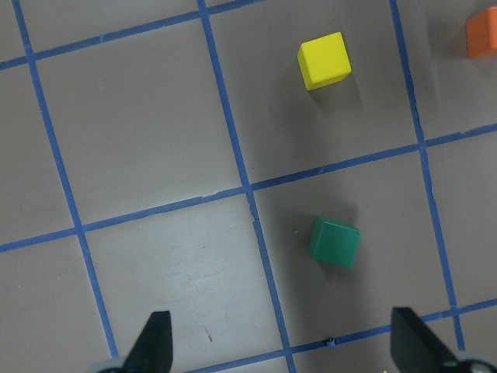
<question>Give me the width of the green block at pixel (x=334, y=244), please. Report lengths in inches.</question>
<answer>Around 2.3 inches, I'd say.</answer>
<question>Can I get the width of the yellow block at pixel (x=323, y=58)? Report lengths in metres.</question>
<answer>Maybe 0.057 metres.</answer>
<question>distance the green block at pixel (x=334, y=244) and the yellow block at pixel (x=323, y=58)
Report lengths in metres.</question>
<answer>That's roughly 0.223 metres.</answer>
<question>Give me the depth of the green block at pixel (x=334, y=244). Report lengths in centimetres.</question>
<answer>Somewhere near 44.6 centimetres.</answer>
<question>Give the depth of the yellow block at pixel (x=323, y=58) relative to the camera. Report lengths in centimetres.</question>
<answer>It's roughly 42.7 centimetres from the lens.</answer>
